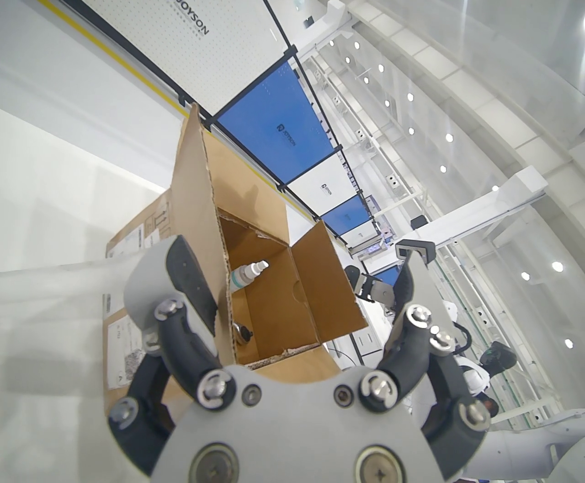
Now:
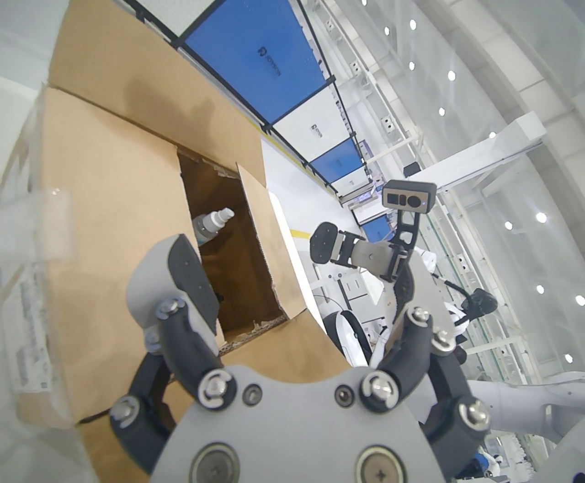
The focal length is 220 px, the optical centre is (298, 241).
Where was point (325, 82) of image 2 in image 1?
[333, 150]
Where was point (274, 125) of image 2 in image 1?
[288, 185]
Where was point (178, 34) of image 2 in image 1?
[212, 114]
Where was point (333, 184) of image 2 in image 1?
[343, 236]
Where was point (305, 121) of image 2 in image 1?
[316, 181]
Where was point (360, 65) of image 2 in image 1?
[364, 132]
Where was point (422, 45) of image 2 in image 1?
[420, 113]
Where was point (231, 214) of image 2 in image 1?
[266, 265]
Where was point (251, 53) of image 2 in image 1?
[271, 129]
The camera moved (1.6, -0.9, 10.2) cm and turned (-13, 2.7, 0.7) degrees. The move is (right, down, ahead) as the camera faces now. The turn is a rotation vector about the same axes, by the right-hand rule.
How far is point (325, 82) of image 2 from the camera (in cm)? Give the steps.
Same point in image 1: (333, 150)
Lens distortion: small
Corrected for the turn = (333, 150) rotated by (13, -2.7, -0.7) degrees = (325, 85)
Disparity in y = 85 - 82 = 3 px, too small to triangulate
Estimated depth ~ 266.1 cm
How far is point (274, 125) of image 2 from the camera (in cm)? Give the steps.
Same point in image 1: (288, 185)
Lens distortion: small
Corrected for the turn = (288, 185) rotated by (13, -2.7, -0.7) degrees = (275, 127)
Disparity in y = 127 - 125 = 2 px, too small to triangulate
Estimated depth ~ 305.9 cm
